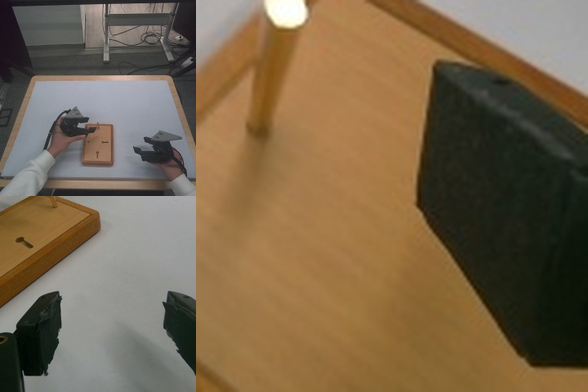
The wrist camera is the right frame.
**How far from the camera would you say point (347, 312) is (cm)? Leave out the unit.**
13.5

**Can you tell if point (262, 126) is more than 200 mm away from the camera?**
No.

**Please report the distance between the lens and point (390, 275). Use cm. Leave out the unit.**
14.2

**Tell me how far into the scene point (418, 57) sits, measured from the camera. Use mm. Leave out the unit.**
174

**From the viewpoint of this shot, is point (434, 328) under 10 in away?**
Yes.

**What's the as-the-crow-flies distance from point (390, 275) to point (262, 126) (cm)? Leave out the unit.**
4.1

